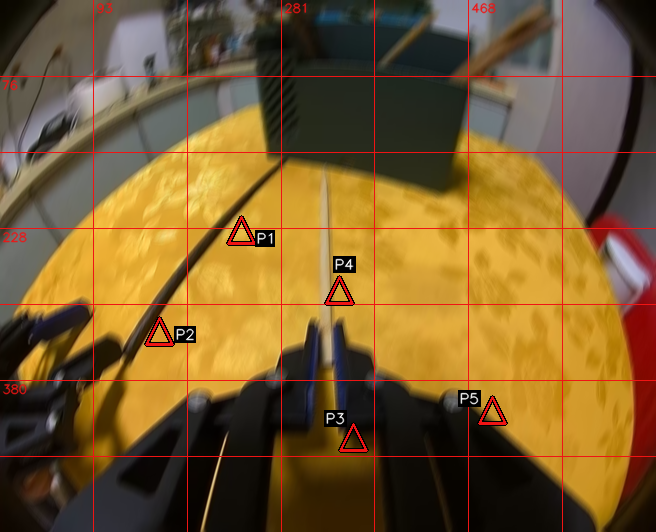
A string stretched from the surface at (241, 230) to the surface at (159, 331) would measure 9.8 cm.
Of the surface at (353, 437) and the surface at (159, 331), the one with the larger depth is the surface at (159, 331).
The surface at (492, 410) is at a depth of 9.6 cm.
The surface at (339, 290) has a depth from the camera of 15.0 cm.
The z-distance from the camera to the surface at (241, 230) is 18.8 cm.
